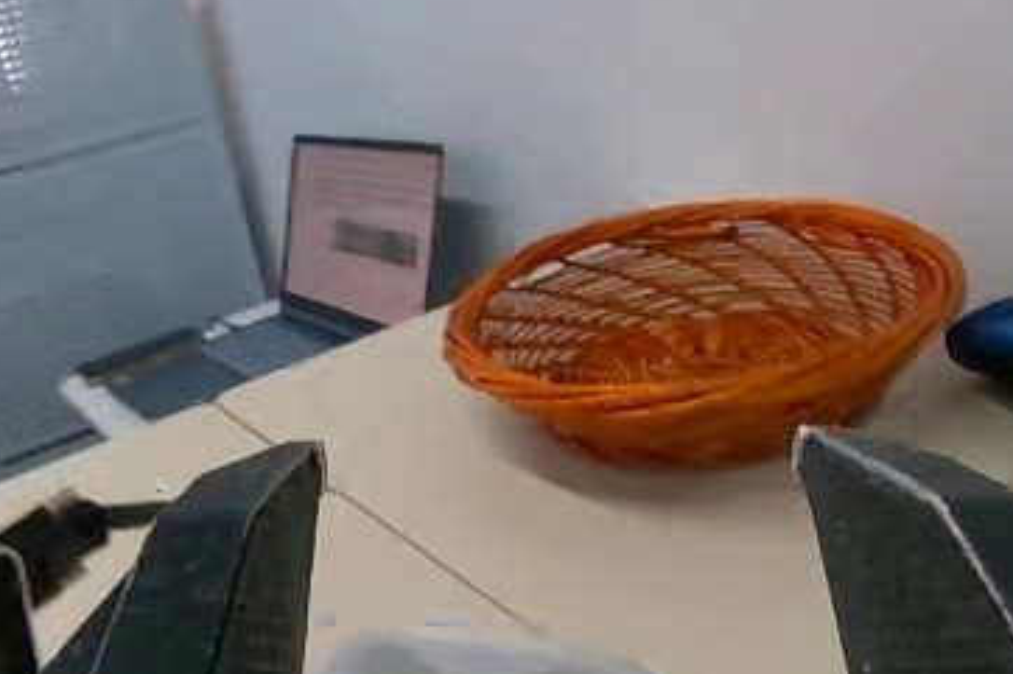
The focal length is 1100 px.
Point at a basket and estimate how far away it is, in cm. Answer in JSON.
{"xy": [673, 337], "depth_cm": 66.9}
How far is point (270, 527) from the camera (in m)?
0.081
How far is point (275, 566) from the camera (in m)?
0.082
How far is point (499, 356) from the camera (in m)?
0.628
